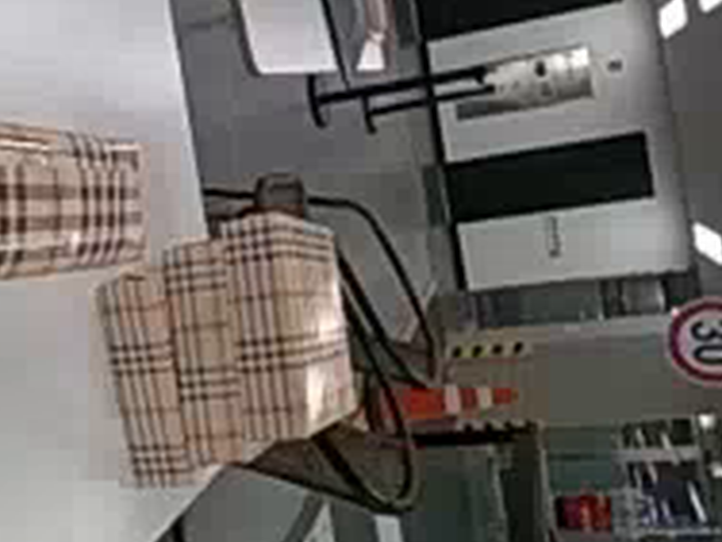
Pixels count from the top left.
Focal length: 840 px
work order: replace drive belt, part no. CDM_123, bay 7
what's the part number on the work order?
CDM_123
Depth-wise, the point at (x=374, y=51) or the point at (x=17, y=497): which comes first?
point at (x=17, y=497)
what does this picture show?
a sideways view of tan plaid box-like items on a white surface, in an indoor space with a traffic cone and a round 30 sign behind.
Nearer to camera: the orange-and-white cone at (x=481, y=397), or the point at (x=301, y=297)?
point at (x=301, y=297)
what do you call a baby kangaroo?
a joey
Find the distance between the orange-and-white cone at (x=481, y=397) and the point at (x=224, y=282). (in inches) Just the number.
174.9
Estimate depth: the point at (x=193, y=294). (in inches) Just the number.
15.2
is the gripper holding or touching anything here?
i can't make out a gripper in view, so there's no sign of it holding or touching anything.
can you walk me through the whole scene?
the view is turned on its side, with several tan plaid box-like items on a white surface in front. behind them are some black cables, an orange and white traffic cone and black and white panels. there's also a round sign with a red border and the number 30, plus bright ceiling lights.
